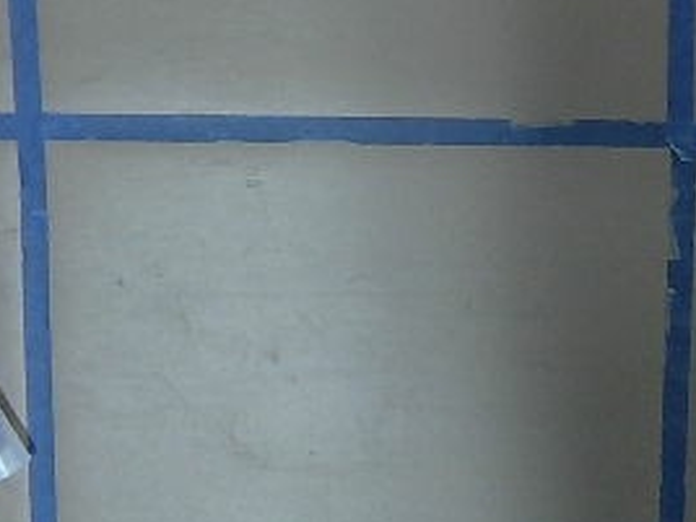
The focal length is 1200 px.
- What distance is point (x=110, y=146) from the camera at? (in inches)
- 17.9 inches
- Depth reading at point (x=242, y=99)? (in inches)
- 17.6 inches
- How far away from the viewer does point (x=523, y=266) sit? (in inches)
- 17.7 inches
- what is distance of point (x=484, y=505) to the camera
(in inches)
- 18.5 inches
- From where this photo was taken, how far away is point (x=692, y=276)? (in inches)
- 17.6 inches
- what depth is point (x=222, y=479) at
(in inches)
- 18.7 inches
